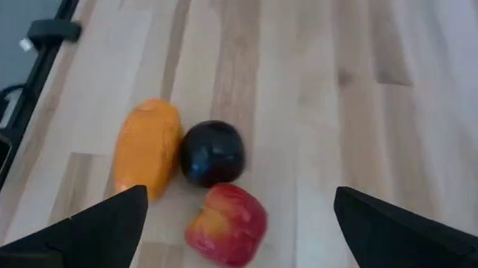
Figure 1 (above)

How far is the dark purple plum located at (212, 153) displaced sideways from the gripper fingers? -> It's 1.6 cm to the left.
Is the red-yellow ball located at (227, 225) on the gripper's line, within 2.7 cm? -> no
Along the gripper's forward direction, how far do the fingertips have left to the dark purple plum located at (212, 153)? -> 10.4 cm.
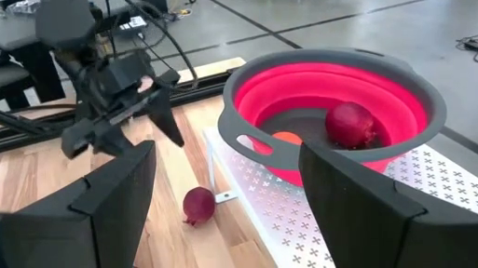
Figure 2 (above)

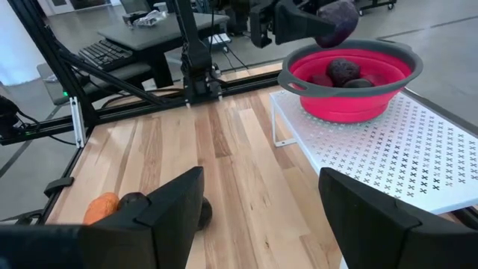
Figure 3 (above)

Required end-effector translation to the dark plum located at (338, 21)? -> To get to the dark plum located at (338, 21): 12.4 cm to the right, 8.6 cm up and 26.9 cm forward.
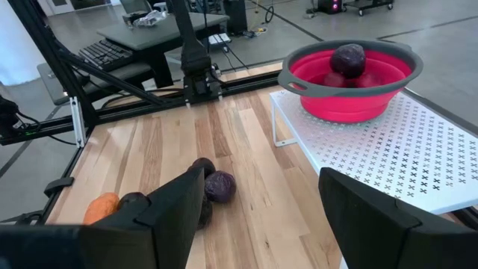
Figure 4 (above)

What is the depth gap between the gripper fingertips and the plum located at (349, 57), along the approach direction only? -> 33.2 cm along the approach axis.
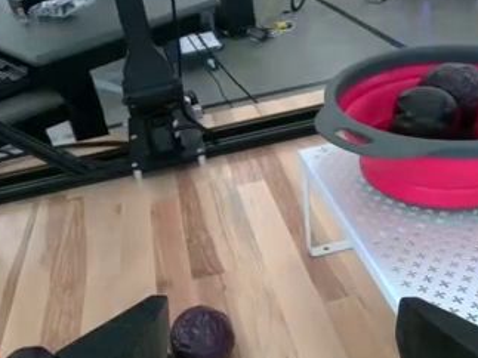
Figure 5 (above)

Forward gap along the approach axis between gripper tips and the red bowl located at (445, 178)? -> 24.5 cm.
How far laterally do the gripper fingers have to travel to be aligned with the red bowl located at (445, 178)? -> It comes to 14.1 cm to the right.
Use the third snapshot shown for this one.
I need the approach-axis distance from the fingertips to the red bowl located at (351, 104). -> 23.5 cm forward.
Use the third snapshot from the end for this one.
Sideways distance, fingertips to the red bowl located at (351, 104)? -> My estimate is 14.5 cm to the right.
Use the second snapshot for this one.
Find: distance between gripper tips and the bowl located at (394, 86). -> About 29.8 cm.
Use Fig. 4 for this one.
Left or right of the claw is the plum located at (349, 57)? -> Confirmed: right.
